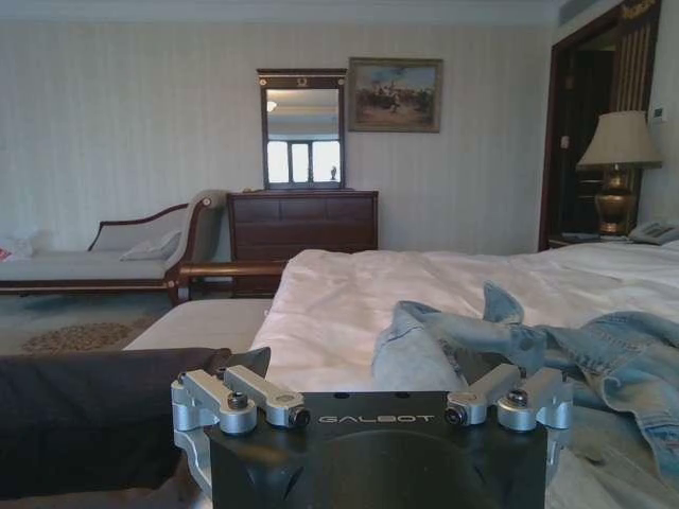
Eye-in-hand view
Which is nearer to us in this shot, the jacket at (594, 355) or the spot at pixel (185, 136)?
Should be the jacket at (594, 355).
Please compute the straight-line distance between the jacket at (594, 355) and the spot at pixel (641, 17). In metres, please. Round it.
Somewhere around 3.0 m.
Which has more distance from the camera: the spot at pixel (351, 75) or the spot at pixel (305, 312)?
The spot at pixel (351, 75) is farther.
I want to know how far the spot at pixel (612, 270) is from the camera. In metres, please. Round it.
Around 1.3 m.
